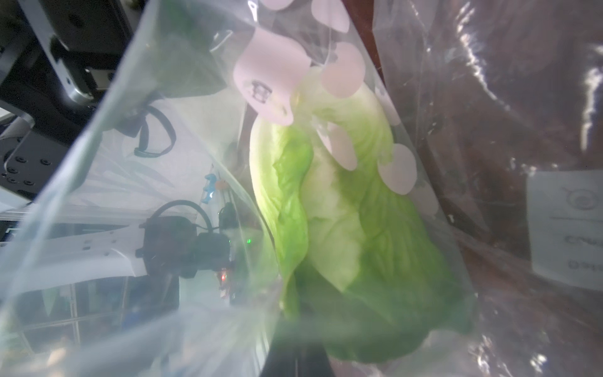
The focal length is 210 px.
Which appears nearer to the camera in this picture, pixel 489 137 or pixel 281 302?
pixel 281 302

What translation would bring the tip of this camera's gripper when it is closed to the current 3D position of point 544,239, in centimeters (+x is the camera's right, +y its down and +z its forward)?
(12.3, -2.8, 0.9)

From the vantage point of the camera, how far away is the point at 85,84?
0.363ft

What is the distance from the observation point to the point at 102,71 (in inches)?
4.60

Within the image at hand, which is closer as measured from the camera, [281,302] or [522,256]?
[281,302]

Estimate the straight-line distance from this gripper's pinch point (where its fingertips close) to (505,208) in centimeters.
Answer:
12.5

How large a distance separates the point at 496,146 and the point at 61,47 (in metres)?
0.234

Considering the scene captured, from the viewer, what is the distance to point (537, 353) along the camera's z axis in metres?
0.103

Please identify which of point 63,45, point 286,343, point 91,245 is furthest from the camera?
point 91,245

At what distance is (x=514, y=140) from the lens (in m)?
0.116

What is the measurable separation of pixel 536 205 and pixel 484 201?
0.067 feet

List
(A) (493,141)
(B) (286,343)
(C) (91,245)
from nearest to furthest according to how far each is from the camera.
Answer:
(B) (286,343)
(A) (493,141)
(C) (91,245)

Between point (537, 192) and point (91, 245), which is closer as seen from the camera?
point (537, 192)

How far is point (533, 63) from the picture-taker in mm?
113

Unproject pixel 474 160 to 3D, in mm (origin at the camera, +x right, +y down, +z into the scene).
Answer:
(111, -17, 130)

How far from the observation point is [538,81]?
111 mm

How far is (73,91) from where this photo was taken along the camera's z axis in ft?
0.359

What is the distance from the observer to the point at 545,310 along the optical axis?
0.336ft

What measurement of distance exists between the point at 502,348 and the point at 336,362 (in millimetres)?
107

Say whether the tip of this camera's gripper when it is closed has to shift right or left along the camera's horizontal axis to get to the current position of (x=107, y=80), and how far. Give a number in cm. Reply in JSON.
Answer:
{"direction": "left", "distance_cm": 10.6}

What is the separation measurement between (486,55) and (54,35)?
236 millimetres

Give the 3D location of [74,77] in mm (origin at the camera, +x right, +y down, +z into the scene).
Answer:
(-112, -53, 107)

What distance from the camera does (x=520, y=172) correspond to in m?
0.112

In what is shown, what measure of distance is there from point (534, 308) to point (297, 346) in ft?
0.408

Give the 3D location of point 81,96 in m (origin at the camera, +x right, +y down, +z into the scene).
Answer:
(-0.112, -0.046, 0.111)

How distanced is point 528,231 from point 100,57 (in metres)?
0.241

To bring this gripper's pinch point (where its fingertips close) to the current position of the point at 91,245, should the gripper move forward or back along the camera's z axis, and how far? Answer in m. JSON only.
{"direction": "forward", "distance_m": 0.146}
